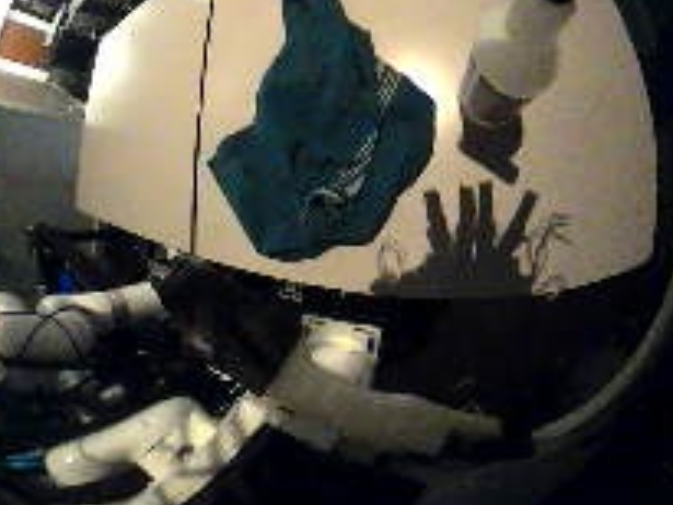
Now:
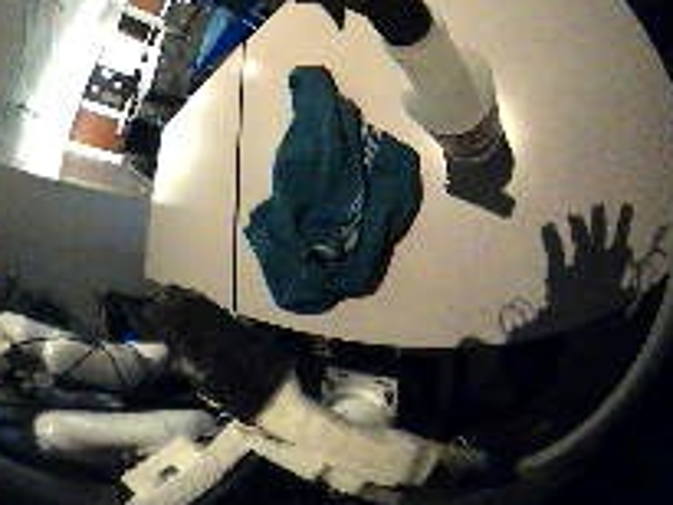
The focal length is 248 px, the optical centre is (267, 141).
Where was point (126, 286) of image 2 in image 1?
[55, 219]
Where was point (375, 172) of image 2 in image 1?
[391, 116]
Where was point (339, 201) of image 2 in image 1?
[342, 142]
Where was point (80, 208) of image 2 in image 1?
[3, 133]
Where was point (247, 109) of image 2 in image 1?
[216, 26]
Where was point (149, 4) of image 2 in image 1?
out of view
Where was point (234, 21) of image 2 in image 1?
out of view
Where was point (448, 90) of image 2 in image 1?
[539, 55]
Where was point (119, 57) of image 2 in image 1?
out of view
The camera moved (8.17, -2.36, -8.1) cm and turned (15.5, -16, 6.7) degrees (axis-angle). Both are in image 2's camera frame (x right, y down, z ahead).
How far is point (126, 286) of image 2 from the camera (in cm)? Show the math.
In image 1: (55, 219)
Lens distortion: too large to triangulate
Depth ~ 184.6 cm
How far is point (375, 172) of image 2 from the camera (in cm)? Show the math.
In image 1: (391, 116)
Lens distortion: too large to triangulate
Depth ~ 32.8 cm
